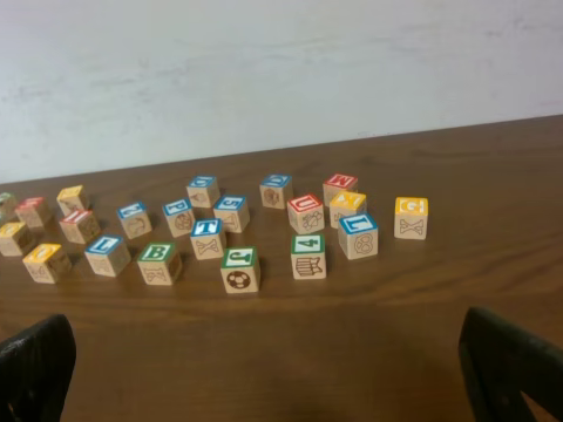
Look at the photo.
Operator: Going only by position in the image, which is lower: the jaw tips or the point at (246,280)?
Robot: The jaw tips
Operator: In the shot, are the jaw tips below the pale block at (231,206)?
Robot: Yes
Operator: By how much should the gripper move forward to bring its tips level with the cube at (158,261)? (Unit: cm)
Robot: 23.2 centimetres
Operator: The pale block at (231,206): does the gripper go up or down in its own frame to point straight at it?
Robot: Down
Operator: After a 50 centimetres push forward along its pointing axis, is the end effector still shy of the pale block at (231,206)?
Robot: No
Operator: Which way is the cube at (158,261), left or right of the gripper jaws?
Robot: Left
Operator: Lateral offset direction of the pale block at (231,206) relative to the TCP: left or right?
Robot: Left
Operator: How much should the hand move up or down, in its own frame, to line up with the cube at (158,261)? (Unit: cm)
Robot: Down 12.3 centimetres
